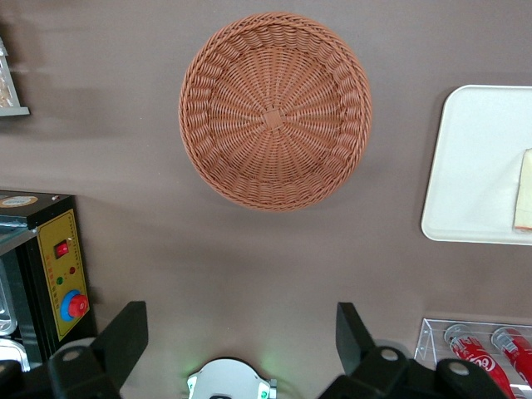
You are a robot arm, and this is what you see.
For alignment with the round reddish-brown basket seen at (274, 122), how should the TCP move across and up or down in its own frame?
1.0 in to the right, 4.8 in up
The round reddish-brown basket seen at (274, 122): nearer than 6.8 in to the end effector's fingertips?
no
